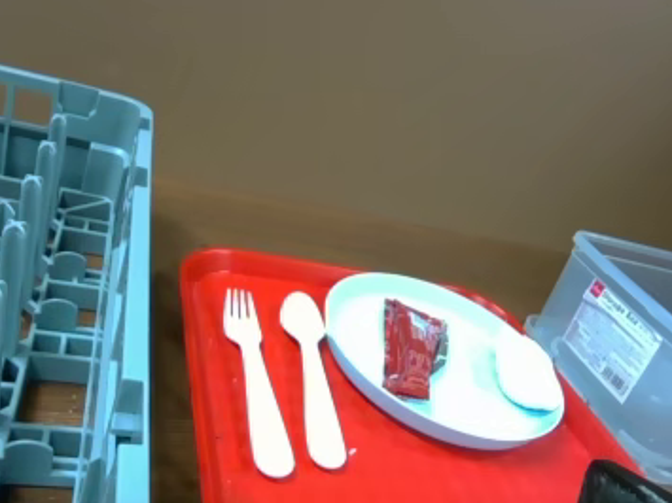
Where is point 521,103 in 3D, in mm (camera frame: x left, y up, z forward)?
(-195, 157, 676)

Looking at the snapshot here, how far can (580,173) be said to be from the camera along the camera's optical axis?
749 millimetres

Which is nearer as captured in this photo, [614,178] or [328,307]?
[328,307]

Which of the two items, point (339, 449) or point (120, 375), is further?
point (339, 449)

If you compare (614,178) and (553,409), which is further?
(614,178)

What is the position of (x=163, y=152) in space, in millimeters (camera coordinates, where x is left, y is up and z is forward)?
(167, 95, 584)

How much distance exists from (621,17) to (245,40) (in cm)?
39.1

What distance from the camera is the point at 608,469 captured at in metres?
0.090

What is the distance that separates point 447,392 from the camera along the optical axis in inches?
17.09

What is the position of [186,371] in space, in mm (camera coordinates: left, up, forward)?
(91, -73, 365)

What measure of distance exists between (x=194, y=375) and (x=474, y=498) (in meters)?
0.177

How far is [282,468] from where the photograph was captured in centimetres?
31.8

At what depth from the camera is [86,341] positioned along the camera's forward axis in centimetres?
33.3

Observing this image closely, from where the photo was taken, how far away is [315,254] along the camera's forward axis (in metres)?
0.562

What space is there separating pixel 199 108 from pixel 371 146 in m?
0.183

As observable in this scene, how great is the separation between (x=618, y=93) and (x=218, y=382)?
0.570 metres

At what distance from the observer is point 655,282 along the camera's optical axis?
57.9 centimetres

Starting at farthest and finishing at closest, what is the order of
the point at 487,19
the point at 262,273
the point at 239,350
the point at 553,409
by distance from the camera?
the point at 487,19
the point at 262,273
the point at 553,409
the point at 239,350

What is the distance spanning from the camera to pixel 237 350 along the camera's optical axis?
0.394 metres

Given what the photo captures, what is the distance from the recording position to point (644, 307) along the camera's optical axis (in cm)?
44.1

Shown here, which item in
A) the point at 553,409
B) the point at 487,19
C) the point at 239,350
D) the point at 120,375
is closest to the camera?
the point at 120,375

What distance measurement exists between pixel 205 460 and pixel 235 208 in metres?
0.334

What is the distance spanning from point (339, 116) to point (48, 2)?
281 mm
